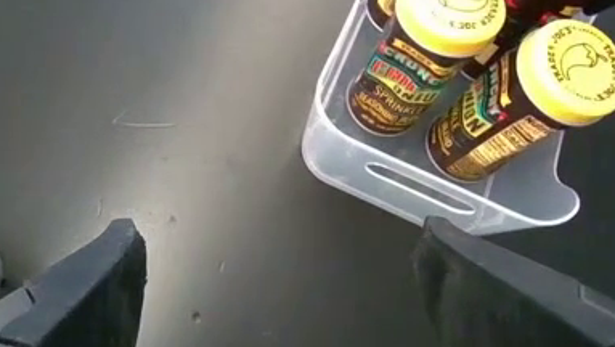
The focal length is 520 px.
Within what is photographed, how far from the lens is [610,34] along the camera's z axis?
16.48 inches

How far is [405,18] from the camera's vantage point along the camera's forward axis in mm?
251

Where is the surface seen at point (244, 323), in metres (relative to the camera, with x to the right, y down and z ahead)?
(-0.036, 0.085, 0.294)

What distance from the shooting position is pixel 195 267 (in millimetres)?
298

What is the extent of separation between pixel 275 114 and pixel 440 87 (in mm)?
106

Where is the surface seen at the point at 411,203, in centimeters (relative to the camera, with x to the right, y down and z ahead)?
(5.7, 1.7, 30.6)

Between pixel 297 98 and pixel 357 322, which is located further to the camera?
pixel 297 98

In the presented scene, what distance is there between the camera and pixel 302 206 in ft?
1.06

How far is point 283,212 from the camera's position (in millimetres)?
320

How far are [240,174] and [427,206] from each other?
111 millimetres

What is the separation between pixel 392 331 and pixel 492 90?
0.14 meters

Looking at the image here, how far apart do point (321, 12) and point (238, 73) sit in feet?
0.26

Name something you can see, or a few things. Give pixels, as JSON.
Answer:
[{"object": "clear bin", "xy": [439, 180]}]

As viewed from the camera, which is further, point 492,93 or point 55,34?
point 55,34

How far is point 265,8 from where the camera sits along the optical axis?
0.36 meters

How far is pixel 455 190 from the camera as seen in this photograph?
276 millimetres

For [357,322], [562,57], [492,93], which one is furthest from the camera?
[357,322]

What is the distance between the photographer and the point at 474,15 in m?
0.25
